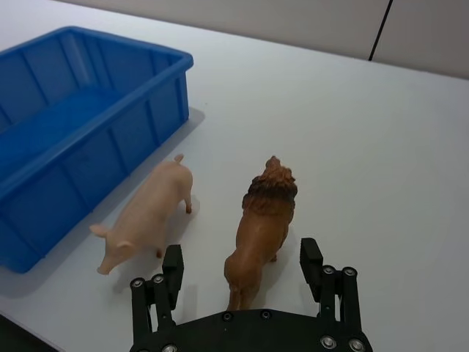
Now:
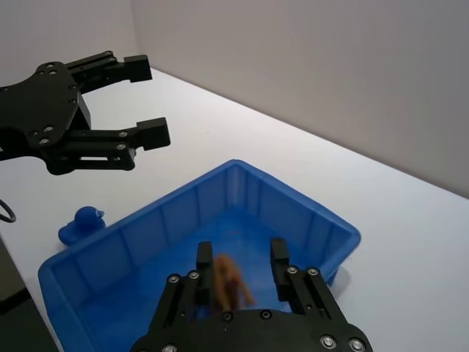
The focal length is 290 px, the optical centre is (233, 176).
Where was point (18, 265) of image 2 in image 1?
out of view
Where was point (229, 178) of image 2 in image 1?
[68, 50]
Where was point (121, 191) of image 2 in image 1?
out of view
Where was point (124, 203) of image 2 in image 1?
out of view
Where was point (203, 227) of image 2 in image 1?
[54, 107]
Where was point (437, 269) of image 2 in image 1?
[281, 93]
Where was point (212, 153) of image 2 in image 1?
hidden
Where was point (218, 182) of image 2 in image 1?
[53, 53]
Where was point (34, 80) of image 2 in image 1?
out of view
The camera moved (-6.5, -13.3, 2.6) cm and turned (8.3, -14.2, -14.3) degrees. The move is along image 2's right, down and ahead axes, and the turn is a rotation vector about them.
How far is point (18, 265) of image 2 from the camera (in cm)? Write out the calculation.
In image 1: out of view, so can't triangulate
Depth ≈ 32.4 cm
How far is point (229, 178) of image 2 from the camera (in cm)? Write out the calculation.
In image 1: (68, 50)
Lens distortion: small
Without the rotation = (68, 50) rotated by (-8.3, 14.2, 14.3) degrees = (184, 82)
Parallax in y = 82 − 178 = -96 px
Pixels from centre = 82 − 176 = -94 px
Depth = (focal length × move down − pixels from centre × move ahead) / parallax = (290 × (-13.3) − (-94) × 2.6) / (-96) = (-3857 − (-244.4)) / (-96) = -3612.6 / (-96) = 37.6 cm
